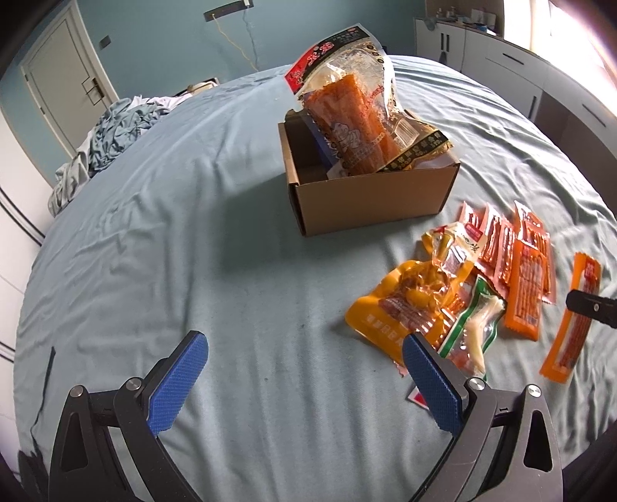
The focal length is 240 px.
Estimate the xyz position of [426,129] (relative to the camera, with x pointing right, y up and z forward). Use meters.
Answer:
(0.110, 0.123, 0.172)

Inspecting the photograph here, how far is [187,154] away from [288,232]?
338 millimetres

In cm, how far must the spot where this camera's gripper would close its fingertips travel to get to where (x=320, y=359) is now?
8.2

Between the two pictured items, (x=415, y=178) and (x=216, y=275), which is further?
(x=216, y=275)

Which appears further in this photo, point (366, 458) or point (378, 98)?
point (378, 98)

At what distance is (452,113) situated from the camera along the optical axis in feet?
1.22

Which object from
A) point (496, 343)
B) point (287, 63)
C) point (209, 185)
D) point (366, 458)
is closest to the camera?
point (366, 458)

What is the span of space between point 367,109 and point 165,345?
32.9 cm

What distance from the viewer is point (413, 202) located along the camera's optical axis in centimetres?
23.3

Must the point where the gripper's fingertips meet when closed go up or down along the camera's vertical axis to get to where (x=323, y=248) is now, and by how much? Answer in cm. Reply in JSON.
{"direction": "up", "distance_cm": 5.1}

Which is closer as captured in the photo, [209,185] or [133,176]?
[209,185]

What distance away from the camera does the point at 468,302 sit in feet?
0.66

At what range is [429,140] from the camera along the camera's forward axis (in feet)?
0.57

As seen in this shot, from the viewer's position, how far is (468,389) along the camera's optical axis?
0.06 m

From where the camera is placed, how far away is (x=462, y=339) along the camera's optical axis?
0.567 ft

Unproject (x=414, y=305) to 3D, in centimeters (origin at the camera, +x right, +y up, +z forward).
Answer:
(9.0, -3.4, 18.0)

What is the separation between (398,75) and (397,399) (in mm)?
810

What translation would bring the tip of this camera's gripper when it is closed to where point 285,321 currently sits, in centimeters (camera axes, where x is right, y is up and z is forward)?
(-1.9, -1.8, 8.8)

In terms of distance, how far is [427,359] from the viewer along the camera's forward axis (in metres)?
0.08

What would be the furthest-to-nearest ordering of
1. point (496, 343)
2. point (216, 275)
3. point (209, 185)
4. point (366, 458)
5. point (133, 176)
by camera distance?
1. point (133, 176)
2. point (209, 185)
3. point (216, 275)
4. point (496, 343)
5. point (366, 458)

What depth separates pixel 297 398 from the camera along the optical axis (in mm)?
181

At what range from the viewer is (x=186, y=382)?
0.275 ft

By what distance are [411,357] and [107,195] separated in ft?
2.26

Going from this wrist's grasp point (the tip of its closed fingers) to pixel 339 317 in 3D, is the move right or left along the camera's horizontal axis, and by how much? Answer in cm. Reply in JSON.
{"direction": "right", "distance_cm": 3.1}

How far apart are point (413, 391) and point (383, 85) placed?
0.29 meters

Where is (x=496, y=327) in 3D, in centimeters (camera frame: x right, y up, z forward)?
(19.7, -6.5, 18.2)

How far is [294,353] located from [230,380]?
0.07 metres
